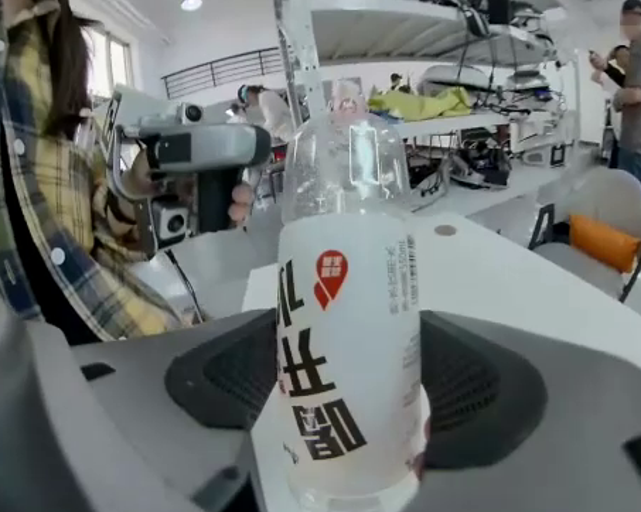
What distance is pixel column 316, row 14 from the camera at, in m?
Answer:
0.378 m
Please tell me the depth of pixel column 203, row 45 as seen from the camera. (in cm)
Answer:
422.4 cm
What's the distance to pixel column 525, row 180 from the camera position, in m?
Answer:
0.877 m
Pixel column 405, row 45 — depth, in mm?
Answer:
713 mm
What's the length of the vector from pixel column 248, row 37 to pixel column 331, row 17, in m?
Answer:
7.280 m
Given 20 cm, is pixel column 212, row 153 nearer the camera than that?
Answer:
yes
